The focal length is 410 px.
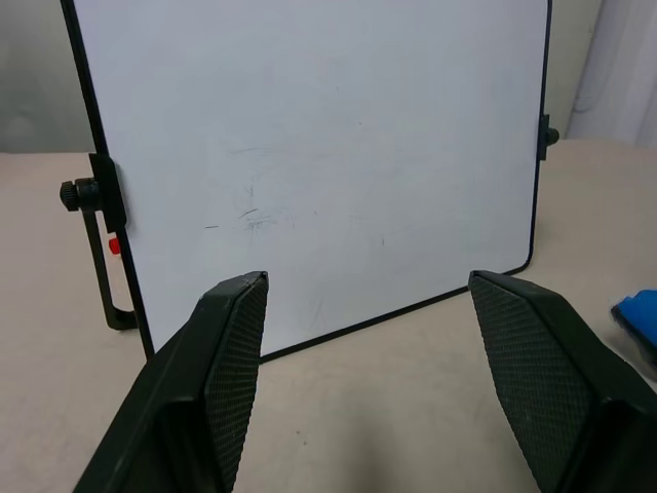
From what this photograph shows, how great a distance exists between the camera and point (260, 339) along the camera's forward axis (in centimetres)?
9.6

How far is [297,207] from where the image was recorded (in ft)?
0.688

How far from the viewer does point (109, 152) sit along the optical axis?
0.168 m

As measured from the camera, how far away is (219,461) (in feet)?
0.214

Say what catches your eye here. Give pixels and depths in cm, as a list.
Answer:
- board (329, 135): 21.0 cm
- black clip (99, 196): 16.6 cm
- eraser (639, 313): 20.6 cm

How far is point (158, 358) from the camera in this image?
0.066 m

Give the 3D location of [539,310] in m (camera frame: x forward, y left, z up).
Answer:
(0.074, -0.039, -0.012)

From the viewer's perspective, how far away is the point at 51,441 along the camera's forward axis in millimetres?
182

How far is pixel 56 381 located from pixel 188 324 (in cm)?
19.5

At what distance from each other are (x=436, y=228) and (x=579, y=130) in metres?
0.827

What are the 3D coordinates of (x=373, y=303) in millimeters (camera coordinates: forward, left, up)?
(246, -27, -34)

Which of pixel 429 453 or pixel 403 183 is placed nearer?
pixel 429 453

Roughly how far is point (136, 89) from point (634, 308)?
26.3 cm

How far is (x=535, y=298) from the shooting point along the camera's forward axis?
7.7 centimetres

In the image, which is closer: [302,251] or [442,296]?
[302,251]

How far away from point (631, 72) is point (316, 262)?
0.868 meters

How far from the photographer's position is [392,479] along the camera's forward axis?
0.164m

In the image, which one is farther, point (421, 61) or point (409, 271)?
point (409, 271)
